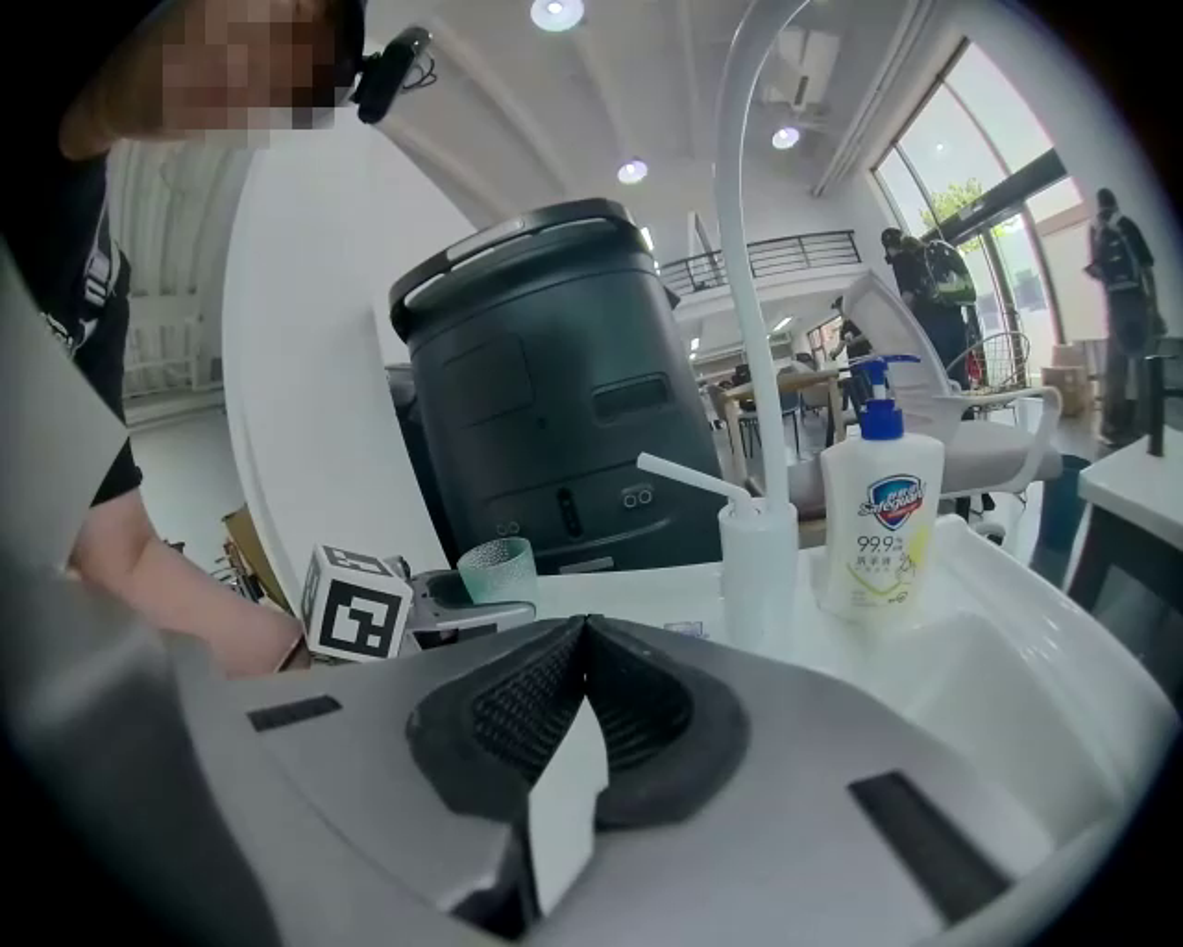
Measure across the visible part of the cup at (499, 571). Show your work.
Physical span ≈ 7.5 cm
Opposite edges: (459, 571), (535, 571)
Apparent span = 535 − 459 = 76 px
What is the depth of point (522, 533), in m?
0.481
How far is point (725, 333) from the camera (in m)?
5.305
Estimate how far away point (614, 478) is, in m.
0.447
